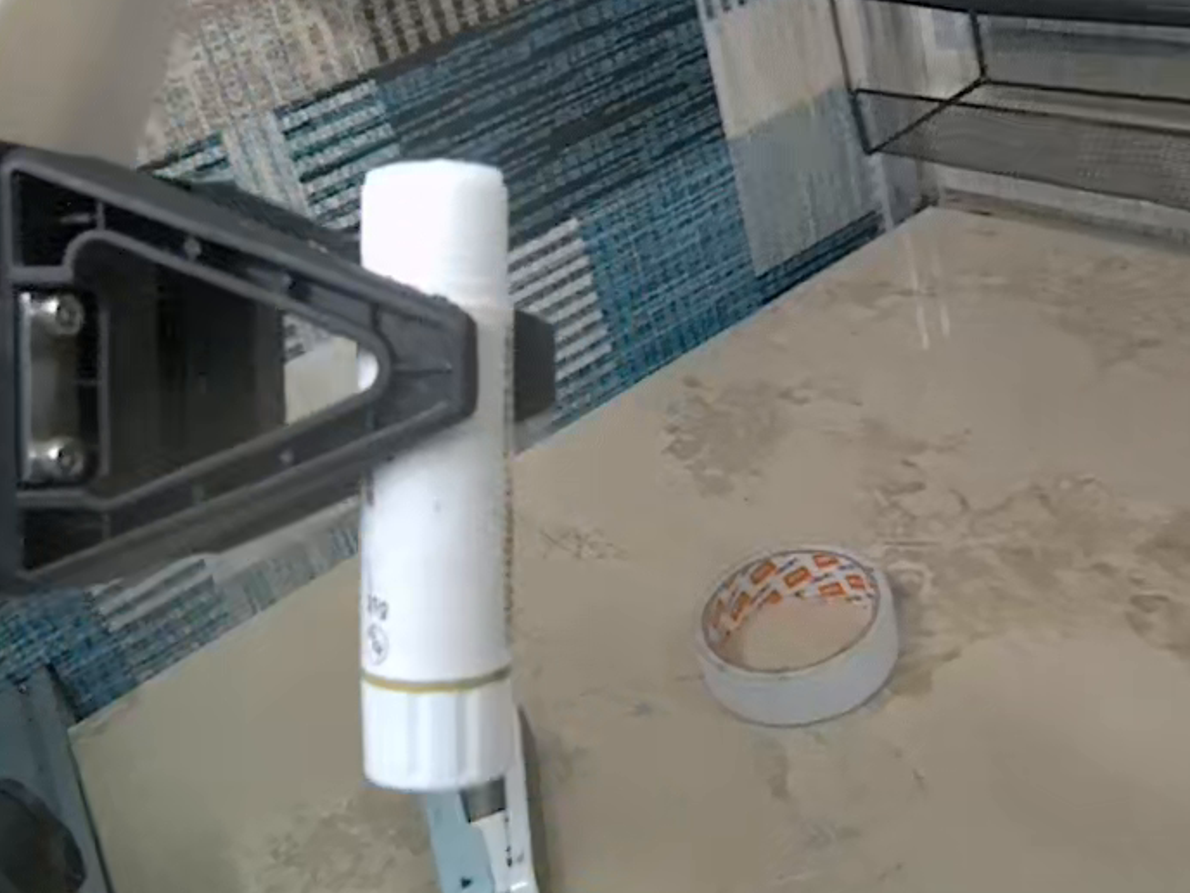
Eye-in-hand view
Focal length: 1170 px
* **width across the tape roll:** 3.7 inches
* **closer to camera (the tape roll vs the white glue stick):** The white glue stick
